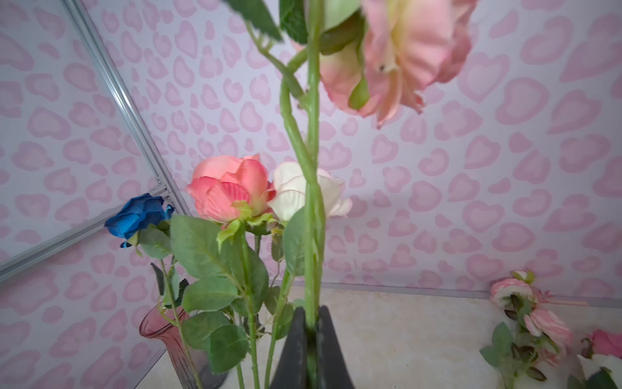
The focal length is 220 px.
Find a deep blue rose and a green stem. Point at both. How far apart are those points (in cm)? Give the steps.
Deep blue rose: at (143, 212), depth ≈ 26.1 cm
Green stem: at (167, 284), depth ≈ 26.6 cm
Gap in the image plane ≈ 8.6 cm
Depth gap = 26.6 − 26.1 = 0.5 cm
Straight-line distance = √(gap in the image plane² + depth gap²) = √(8.6² + 0.5²) = 8.6 cm
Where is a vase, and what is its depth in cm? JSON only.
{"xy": [156, 328], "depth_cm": 46.0}
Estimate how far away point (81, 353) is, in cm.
55.4
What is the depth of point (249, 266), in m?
0.205
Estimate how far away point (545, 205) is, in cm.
42.4
